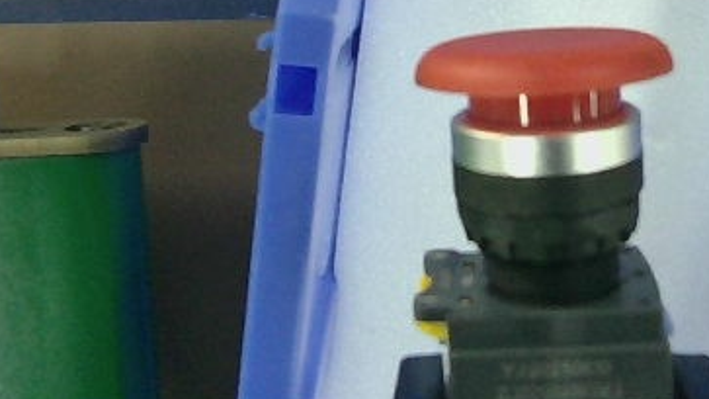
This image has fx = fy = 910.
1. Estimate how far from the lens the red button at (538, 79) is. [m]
0.130m
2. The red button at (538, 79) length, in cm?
3.4cm
